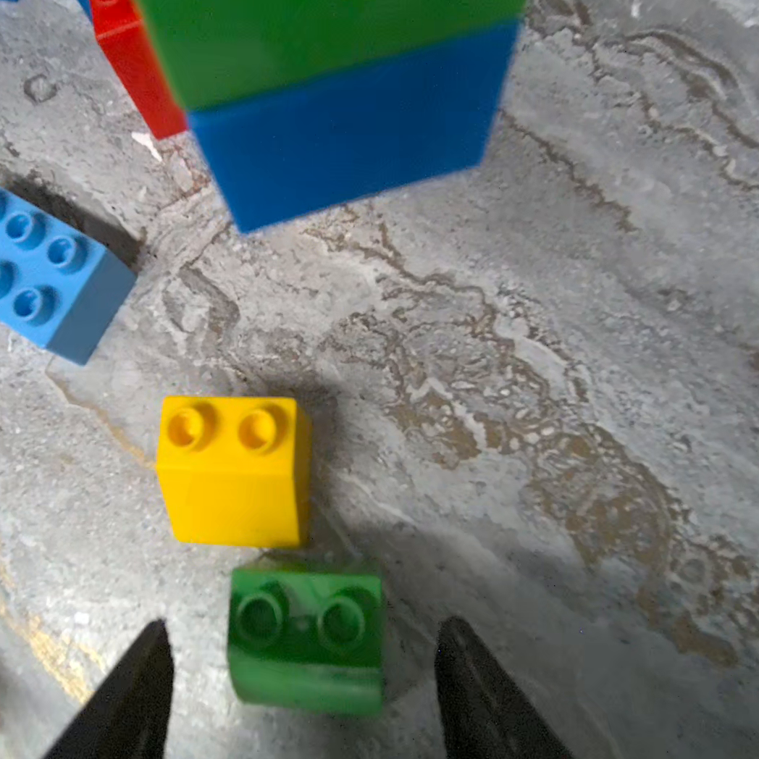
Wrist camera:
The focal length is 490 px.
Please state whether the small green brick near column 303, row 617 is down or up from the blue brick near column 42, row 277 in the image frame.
down

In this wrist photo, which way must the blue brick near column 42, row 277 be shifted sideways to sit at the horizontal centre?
right

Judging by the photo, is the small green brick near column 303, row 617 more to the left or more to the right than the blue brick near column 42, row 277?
right

